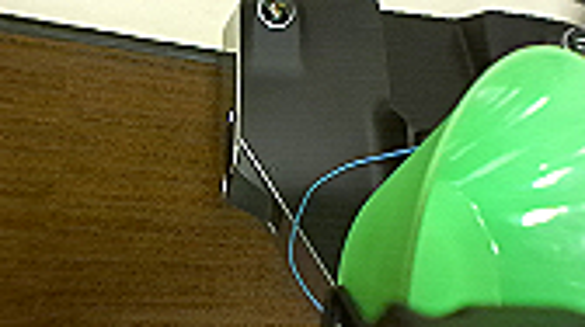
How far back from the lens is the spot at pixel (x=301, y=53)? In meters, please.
0.460 m.
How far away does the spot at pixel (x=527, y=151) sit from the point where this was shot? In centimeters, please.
18.1 cm.
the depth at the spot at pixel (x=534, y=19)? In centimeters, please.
56.8 cm.
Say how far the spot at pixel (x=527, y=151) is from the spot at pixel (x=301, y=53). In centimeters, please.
34.1 cm.
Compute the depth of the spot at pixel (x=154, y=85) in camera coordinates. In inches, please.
26.3 in.
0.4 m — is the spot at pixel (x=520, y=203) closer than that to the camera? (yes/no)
Yes.
